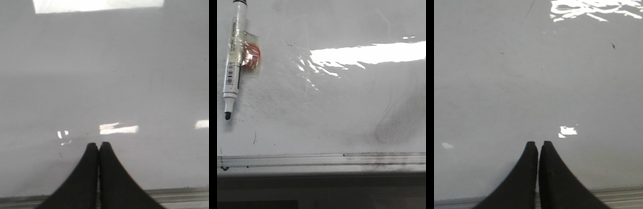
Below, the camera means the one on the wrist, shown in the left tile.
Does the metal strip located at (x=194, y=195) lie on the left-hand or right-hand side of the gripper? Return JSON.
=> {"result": "right"}
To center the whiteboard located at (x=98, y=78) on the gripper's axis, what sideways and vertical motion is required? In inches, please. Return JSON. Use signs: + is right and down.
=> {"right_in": 0.0, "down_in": -1.3}
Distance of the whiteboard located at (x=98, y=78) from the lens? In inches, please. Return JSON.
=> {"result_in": 5.9}
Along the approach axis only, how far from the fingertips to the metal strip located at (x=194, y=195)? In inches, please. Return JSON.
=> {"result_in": 0.6}
